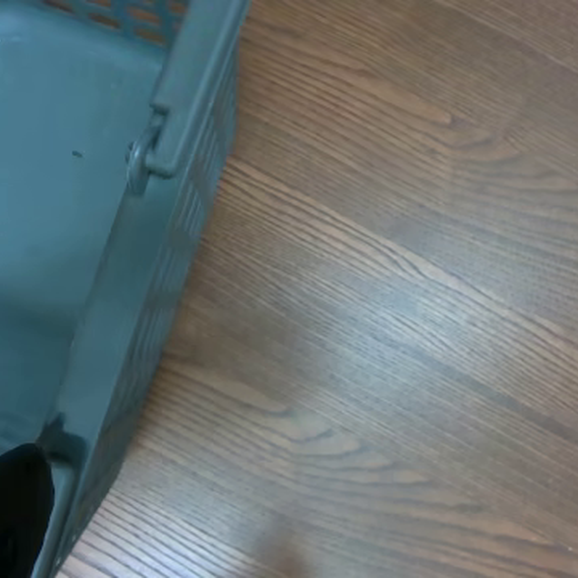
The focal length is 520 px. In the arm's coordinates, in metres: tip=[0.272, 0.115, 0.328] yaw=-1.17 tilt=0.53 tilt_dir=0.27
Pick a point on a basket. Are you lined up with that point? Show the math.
Basket: at (18, 122)
Where the gripper would land: (285, 358)
Offset right in the picture ≈ -0.217 m
Offset up in the picture ≈ 0.185 m
Picture right, in the arm's axes = (cos(yaw), sin(yaw)) = (cos(-1.17), sin(-1.17)) = (0.390, -0.921)
Picture up, in the arm's axes = (-sin(yaw), cos(yaw)) = (0.921, 0.390)
Move = offset right × picture right + offset up × picture up = -0.217 × (0.390, -0.921) + 0.185 × (0.921, 0.390) = (0.086, 0.272) m
Goal = tip + move = (0.272, 0.115) + (0.086, 0.272) = (0.358, 0.387) m
Distance to move = √(0.086² + 0.272²) = 0.285 m
Lined up (within 0.02 m)? 0.285 ≥ 0.02, so no
